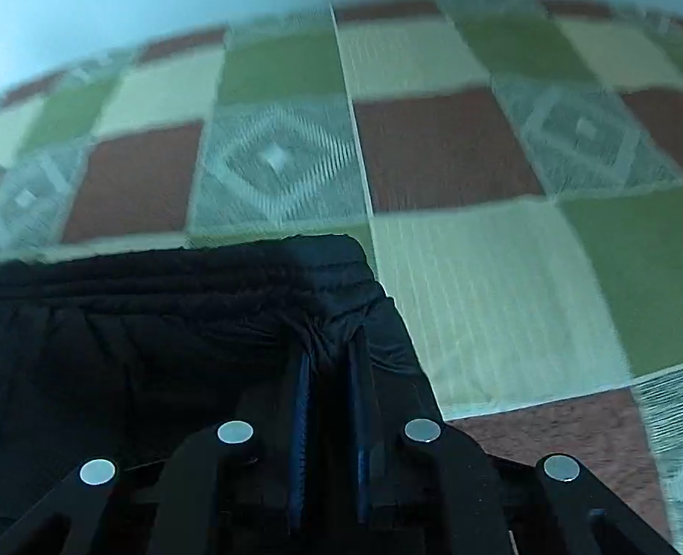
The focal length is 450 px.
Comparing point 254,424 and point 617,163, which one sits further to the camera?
point 617,163

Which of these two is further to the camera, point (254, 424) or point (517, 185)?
point (517, 185)

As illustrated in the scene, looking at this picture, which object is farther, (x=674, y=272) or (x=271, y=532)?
(x=674, y=272)

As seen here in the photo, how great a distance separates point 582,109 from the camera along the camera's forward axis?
0.26 metres

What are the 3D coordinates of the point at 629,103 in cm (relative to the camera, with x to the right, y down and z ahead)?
(21.3, -12.1, 26.2)

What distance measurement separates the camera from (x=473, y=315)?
19.0 cm

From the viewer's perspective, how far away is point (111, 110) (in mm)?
321

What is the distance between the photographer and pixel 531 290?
0.19m

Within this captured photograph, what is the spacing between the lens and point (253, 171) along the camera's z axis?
256 mm

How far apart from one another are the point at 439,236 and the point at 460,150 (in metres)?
0.07

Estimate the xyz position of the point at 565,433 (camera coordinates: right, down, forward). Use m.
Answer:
(0.088, 0.063, 0.154)

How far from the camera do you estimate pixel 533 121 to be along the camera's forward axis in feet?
0.84

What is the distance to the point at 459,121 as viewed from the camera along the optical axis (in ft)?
0.86

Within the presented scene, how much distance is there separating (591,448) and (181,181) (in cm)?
25.8

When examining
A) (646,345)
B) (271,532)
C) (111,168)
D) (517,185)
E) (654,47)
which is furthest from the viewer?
(654,47)

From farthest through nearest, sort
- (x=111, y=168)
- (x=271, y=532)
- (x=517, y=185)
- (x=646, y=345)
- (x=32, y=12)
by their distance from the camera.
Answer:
(x=32, y=12) > (x=111, y=168) > (x=517, y=185) > (x=646, y=345) > (x=271, y=532)

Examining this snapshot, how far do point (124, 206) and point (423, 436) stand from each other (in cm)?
24.0

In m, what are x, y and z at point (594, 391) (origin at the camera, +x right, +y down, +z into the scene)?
(0.104, 0.049, 0.161)

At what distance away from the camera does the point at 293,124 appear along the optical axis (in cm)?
27.8

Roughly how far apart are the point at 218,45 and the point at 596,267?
0.36 meters

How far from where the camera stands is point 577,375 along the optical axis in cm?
16.6

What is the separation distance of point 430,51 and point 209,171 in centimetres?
19.4

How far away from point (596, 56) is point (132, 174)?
0.38 metres
